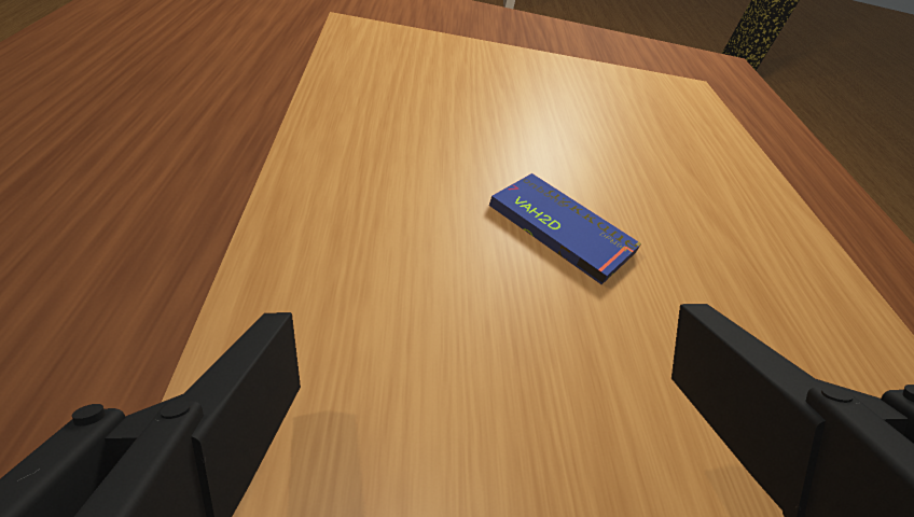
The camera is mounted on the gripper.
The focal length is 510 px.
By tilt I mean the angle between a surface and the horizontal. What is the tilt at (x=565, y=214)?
approx. 0°
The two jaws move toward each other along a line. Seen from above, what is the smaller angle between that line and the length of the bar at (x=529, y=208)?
approx. 44°
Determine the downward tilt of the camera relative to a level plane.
approx. 43°
